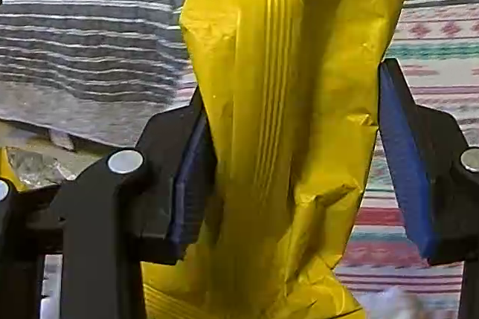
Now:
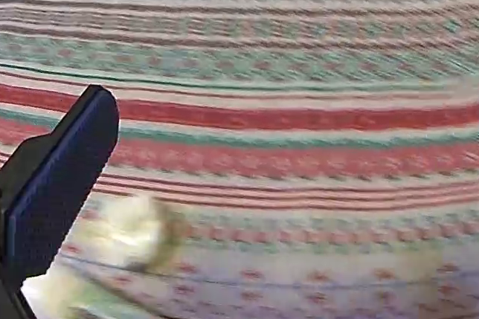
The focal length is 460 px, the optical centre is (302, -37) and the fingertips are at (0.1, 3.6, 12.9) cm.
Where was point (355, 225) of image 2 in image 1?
out of view
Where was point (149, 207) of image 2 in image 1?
[400, 299]
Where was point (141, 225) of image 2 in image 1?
[395, 316]
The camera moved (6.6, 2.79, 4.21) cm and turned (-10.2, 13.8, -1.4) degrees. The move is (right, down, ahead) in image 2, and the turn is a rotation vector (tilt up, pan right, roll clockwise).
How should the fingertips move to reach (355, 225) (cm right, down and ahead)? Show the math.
Match in image 1: out of view, so can't triangulate
Depth by eye ~ 19.0 cm
Right of the camera ~ 2.5 cm
Down from the camera ~ 12.3 cm
Offset = (right, down, depth) - fingertips = (2.5, 12.3, 19.0) - (0.1, 3.6, 12.9) = (2.4, 8.7, 6.1) cm
Would closing now pinch that exact spot? no
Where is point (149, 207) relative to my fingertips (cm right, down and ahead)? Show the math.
Match in image 1: (400, 299)
Lens distortion: too large to triangulate
Depth by eye ~ 18.5 cm
Right of the camera ~ -7.1 cm
Down from the camera ~ 11.4 cm
Offset = (right, down, depth) - fingertips = (-7.1, 11.4, 18.5) - (0.1, 3.6, 12.9) = (-7.2, 7.8, 5.6) cm
Would closing now pinch that exact spot? no
